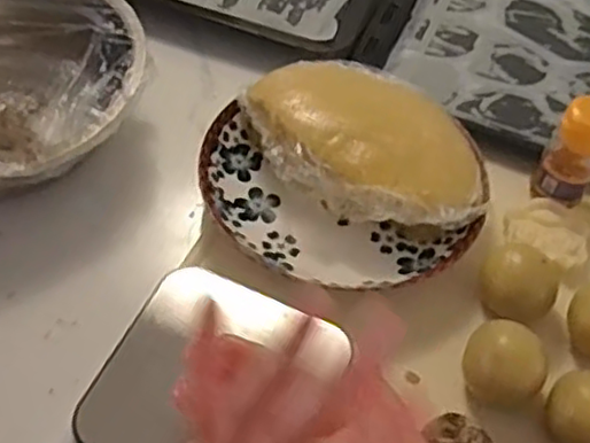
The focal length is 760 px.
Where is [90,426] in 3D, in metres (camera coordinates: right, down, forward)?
(-0.106, 0.105, 0.396)

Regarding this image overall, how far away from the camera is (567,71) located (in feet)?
2.04

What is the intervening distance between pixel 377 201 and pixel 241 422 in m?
0.23

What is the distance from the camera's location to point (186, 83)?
57.0 centimetres

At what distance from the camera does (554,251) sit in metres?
0.50

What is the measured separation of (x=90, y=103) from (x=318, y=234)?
170 millimetres

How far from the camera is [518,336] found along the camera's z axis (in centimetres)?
43.2

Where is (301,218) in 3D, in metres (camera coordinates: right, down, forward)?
(0.004, -0.002, 0.512)

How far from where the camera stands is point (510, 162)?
558 mm

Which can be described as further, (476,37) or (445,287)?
(476,37)

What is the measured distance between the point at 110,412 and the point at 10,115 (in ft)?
0.71

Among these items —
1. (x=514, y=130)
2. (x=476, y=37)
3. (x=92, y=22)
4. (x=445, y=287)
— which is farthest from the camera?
(x=476, y=37)

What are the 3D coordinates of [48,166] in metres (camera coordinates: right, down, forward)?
(-0.149, -0.033, 0.455)

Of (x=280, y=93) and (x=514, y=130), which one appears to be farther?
(x=514, y=130)

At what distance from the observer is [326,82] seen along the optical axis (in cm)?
51.7

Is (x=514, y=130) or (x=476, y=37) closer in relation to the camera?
(x=514, y=130)

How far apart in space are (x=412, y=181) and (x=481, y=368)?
12.0 centimetres

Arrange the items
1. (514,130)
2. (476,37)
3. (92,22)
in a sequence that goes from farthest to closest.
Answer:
(476,37) → (514,130) → (92,22)

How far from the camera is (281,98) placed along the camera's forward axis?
50.1 centimetres

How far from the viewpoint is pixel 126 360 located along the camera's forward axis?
406 mm

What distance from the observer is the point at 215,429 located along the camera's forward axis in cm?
27.7

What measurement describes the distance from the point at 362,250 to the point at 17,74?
0.28m

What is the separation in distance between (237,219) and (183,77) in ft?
0.46
